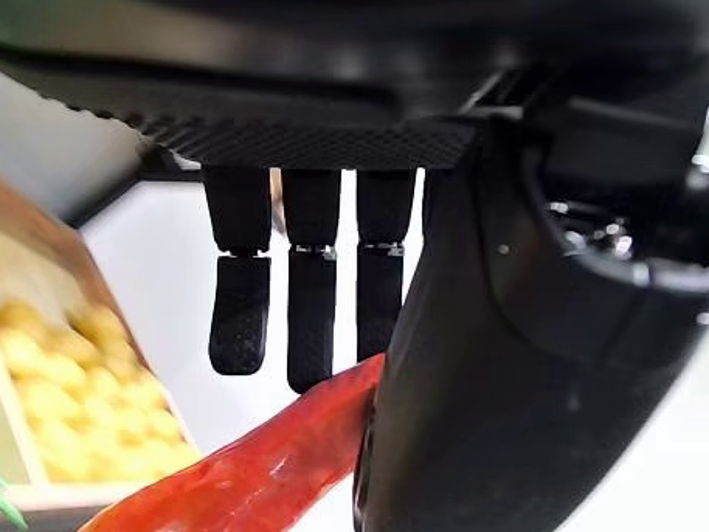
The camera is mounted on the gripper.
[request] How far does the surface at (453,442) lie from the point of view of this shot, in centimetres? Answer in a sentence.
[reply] The camera is separated from the surface at (453,442) by 7.1 centimetres.
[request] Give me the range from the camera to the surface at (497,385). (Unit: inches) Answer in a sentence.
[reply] The distance from the camera to the surface at (497,385) is 2.5 inches.
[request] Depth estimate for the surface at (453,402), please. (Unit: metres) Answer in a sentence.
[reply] Measured from the camera, the surface at (453,402) is 0.067 metres away.
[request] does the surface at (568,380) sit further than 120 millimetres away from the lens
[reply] no
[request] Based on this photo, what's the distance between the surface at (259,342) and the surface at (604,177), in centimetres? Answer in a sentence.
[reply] From the surface at (259,342) to the surface at (604,177) it is 12.7 centimetres.
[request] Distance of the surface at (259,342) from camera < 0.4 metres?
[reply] yes
